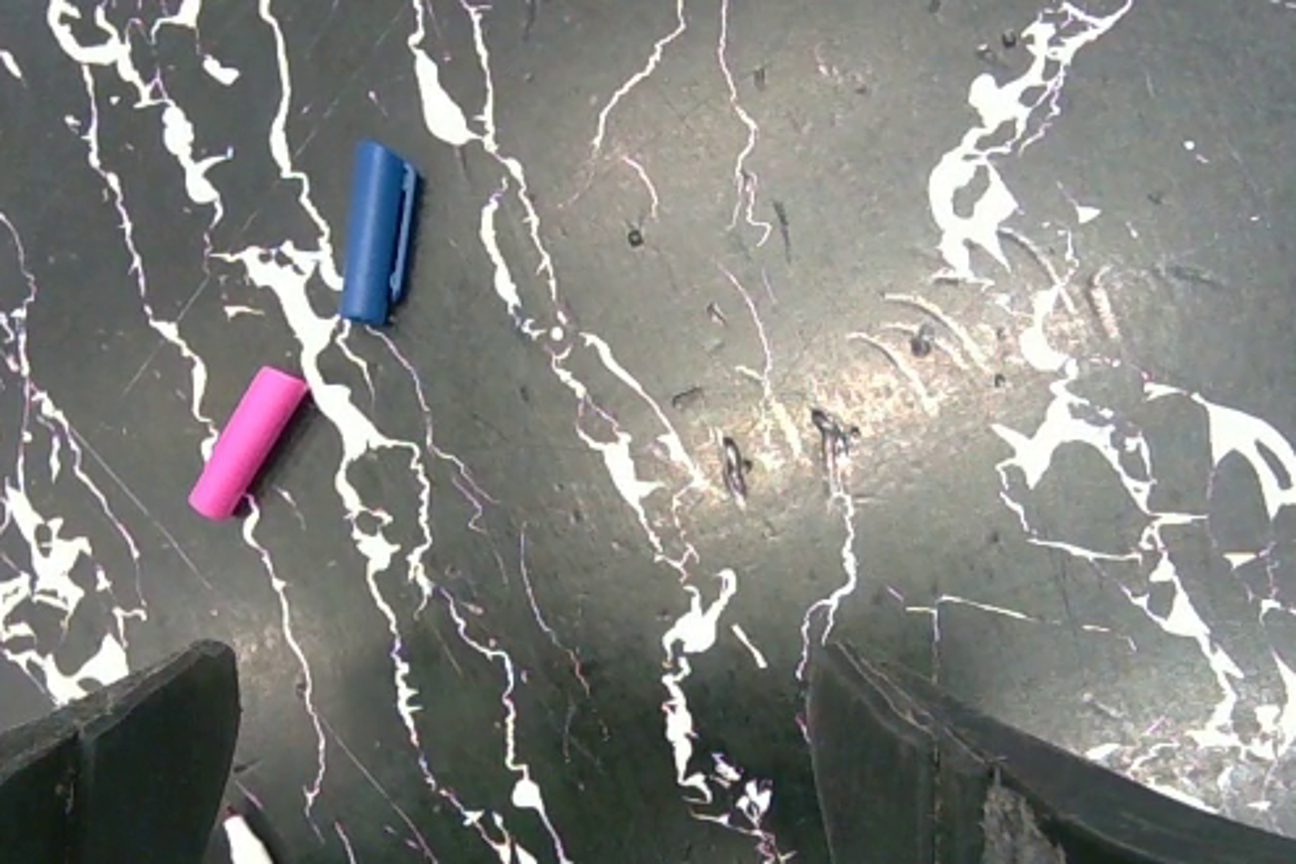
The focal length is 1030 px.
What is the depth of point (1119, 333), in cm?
20.6
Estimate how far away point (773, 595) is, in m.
0.226
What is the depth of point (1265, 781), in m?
0.199
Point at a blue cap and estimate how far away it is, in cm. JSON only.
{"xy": [373, 229], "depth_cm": 24.2}
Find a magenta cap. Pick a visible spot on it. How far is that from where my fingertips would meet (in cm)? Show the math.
Where the fingertips would meet: at (521, 662), depth ≈ 14.9 cm
Magenta cap: at (250, 441), depth ≈ 25.2 cm
Ahead = object depth - fingertip depth = 25.2 - 14.9 = 10.3 cm
Right of the fingertips ≈ -7.2 cm
Down from the fingertips ≈ -4.3 cm
Distance = sqrt(ahead^2 + right^2 + down^2) = sqrt(10.3^2 + (-7.2)^2 + (-4.3)^2) = 13.3 cm
